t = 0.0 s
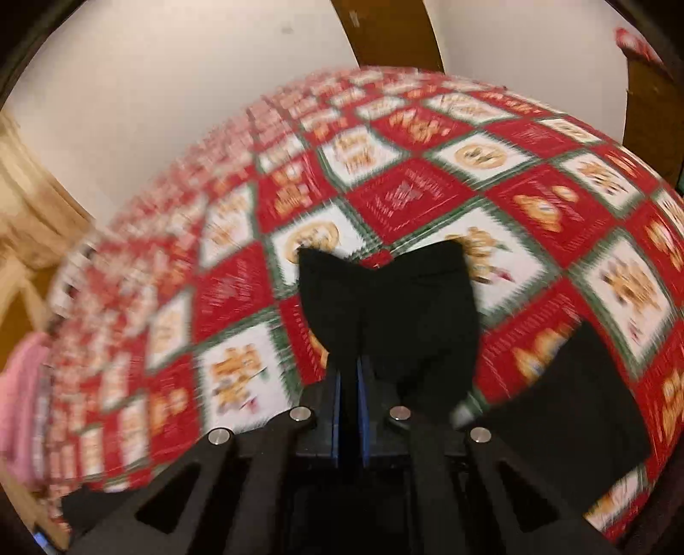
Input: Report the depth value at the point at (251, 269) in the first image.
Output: 25.6 cm
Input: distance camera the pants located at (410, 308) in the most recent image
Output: 16.9 cm
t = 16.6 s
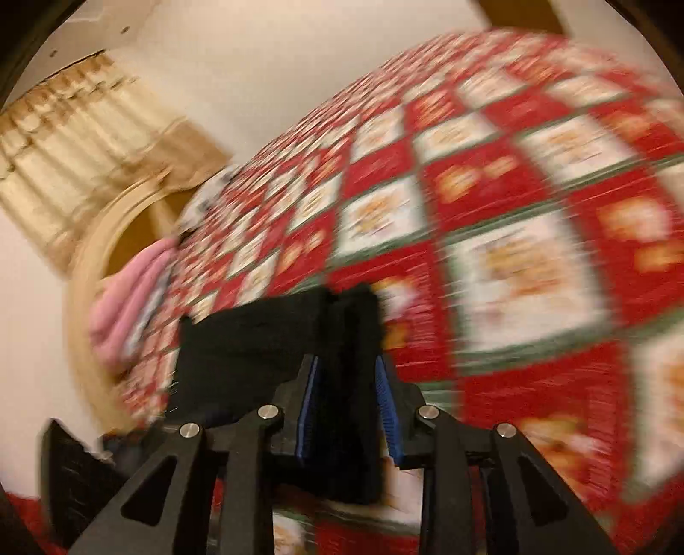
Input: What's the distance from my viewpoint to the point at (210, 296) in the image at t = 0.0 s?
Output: 25.8 cm
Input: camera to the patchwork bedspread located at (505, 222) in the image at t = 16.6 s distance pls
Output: 14.0 cm
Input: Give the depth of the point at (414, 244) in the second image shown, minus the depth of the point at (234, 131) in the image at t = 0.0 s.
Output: -61.1 cm
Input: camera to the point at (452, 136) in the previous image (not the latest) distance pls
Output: 26.9 cm
